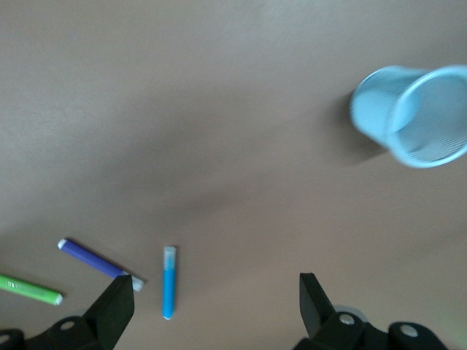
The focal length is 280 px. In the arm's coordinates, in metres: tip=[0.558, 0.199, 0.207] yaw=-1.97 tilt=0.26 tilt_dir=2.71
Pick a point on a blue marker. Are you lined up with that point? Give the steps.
Blue marker: at (169, 251)
Spot straight below the gripper: (226, 161)
Error right in the picture ≈ -0.086 m
Error up in the picture ≈ -0.137 m
Picture right, in the arm's axes = (cos(yaw), sin(yaw)) = (cos(-1.97), sin(-1.97)) = (-0.389, -0.921)
Picture up, in the arm's axes = (-sin(yaw), cos(yaw)) = (0.921, -0.389)
Move = error right × picture right + error up × picture up = -0.086 × (-0.389, -0.921) + (-0.137) × (0.921, -0.389) = (-0.093, 0.132) m
Goal = tip + move = (0.558, 0.199) + (-0.093, 0.132) = (0.465, 0.331) m
Distance to move = √((-0.093)² + 0.132²) = 0.161 m
Lined up (within 0.02 m)? 0.161 ≥ 0.02, so no
